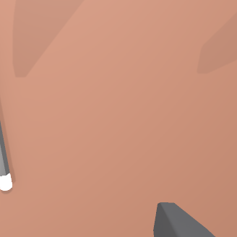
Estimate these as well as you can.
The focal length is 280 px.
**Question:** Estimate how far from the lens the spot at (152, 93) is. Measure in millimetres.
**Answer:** 211 mm.

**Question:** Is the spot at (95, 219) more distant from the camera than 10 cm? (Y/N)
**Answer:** Y.

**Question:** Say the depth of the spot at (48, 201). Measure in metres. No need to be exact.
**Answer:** 0.21 m.

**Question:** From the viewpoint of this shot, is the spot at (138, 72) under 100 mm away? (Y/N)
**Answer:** N.

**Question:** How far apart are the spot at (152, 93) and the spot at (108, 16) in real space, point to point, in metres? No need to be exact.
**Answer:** 0.06 m.

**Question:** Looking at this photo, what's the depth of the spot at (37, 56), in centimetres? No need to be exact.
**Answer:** 19 cm.

